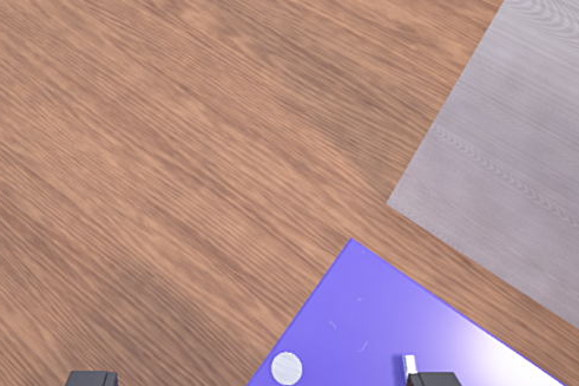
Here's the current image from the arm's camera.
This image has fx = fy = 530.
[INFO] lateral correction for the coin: right
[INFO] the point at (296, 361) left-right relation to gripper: right
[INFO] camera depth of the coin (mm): 393
